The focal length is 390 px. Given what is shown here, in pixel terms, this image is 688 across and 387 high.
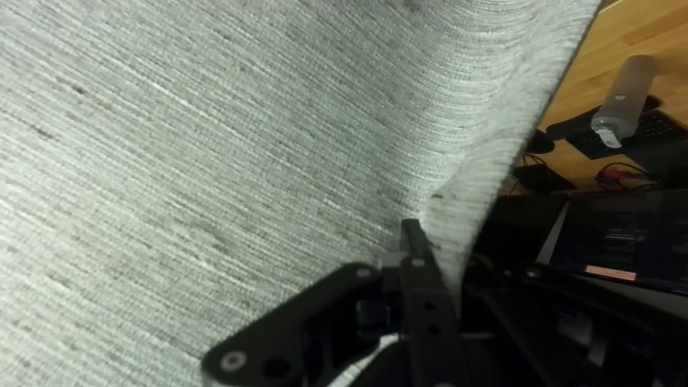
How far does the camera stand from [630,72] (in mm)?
999

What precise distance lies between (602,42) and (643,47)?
0.292ft

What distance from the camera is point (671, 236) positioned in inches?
44.51

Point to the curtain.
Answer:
(215,134)

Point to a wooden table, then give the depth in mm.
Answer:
[644, 32], 936 mm

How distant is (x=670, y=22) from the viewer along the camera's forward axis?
2.902 feet

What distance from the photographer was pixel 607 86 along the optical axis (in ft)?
3.780

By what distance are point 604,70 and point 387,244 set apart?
1221 mm

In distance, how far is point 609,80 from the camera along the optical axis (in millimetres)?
1133

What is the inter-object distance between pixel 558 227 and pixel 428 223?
5.307ft

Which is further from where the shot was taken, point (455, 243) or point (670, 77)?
point (670, 77)

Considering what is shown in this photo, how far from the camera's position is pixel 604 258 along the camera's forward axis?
4.263 feet

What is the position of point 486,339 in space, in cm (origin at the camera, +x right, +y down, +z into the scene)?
(3.4, 3.5, 9.6)

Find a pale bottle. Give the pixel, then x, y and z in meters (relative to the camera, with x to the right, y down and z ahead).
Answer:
[625, 97], at (0.690, -0.240, 0.973)

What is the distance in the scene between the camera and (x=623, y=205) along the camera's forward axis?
133.0 cm

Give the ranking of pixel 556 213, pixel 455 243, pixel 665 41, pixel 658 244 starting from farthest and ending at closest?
pixel 556 213
pixel 658 244
pixel 665 41
pixel 455 243

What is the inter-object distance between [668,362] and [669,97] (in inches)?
51.37

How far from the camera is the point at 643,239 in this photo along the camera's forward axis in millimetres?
1203

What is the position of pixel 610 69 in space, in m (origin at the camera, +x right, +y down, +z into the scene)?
(0.730, -0.346, 1.090)

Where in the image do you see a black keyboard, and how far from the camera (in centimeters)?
[656,130], 121.5 centimeters

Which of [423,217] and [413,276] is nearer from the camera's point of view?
[413,276]
